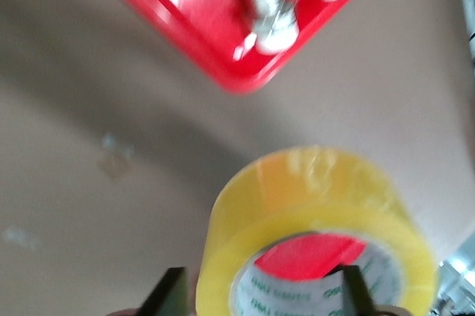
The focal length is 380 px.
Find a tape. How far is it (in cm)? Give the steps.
Position in the image: (306, 194)
Edges: (196, 312), (405, 209)
Apparent span = sqrt((405 - 196)**2 + (312 - 209)**2) = 233 px
Real span ~ 11.0 cm
Distance from the camera = focal length * real span / apparent span = 380 * 11.0 / 233 = 17.9 cm
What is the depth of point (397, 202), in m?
0.179
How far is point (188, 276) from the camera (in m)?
0.545
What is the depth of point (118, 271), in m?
0.466
